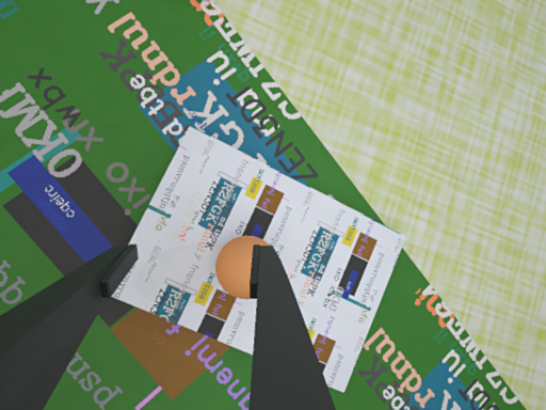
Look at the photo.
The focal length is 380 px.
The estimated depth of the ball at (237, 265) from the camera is 222 millimeters.
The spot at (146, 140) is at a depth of 268 millimeters.
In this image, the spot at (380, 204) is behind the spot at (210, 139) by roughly 45 millimeters.
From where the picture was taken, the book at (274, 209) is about 268 millimeters away.
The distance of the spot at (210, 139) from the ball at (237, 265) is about 92 millimeters.
